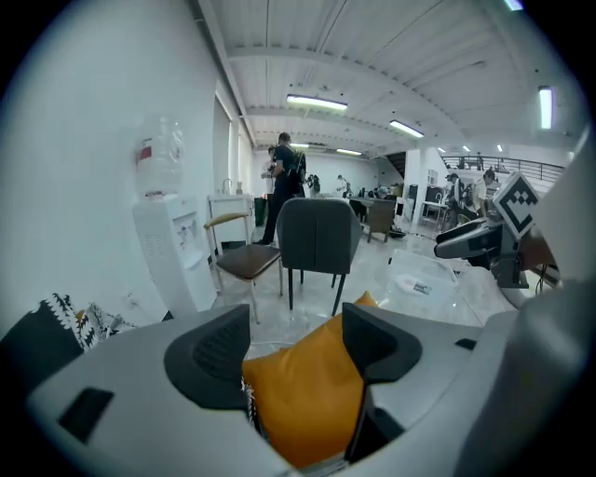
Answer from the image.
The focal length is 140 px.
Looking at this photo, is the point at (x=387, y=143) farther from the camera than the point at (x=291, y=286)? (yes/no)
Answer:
yes
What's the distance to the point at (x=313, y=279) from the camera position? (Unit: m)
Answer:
1.42 m
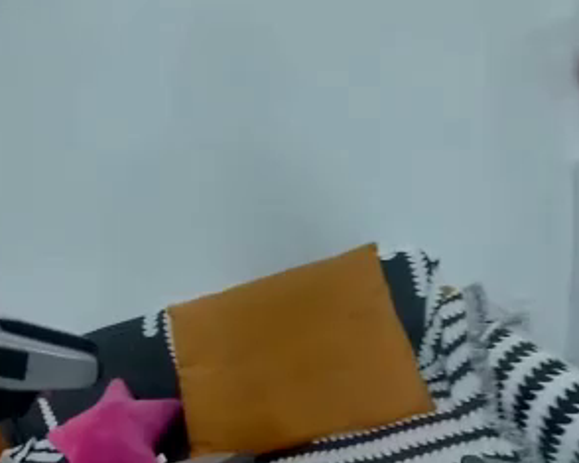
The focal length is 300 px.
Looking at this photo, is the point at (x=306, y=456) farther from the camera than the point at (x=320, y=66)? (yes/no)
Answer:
no
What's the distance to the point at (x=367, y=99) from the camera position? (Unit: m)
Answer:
0.75 m
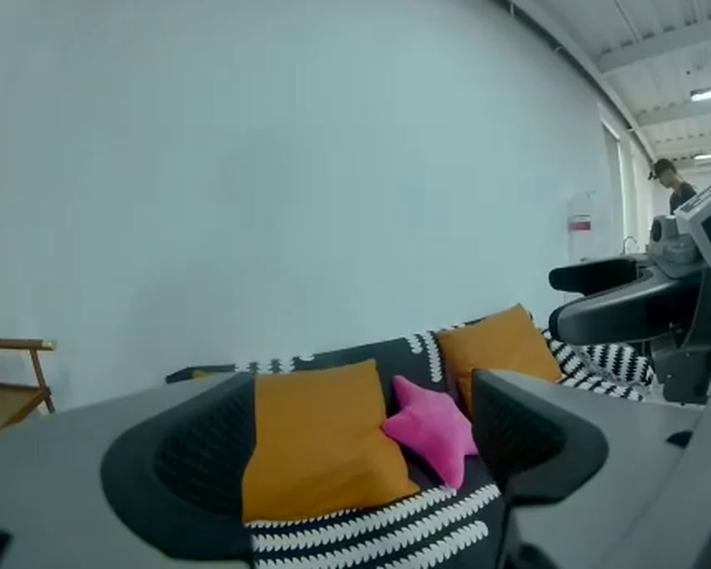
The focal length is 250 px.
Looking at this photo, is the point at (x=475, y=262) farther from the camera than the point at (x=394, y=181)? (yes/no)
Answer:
yes
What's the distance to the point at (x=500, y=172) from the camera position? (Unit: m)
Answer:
1.09 m
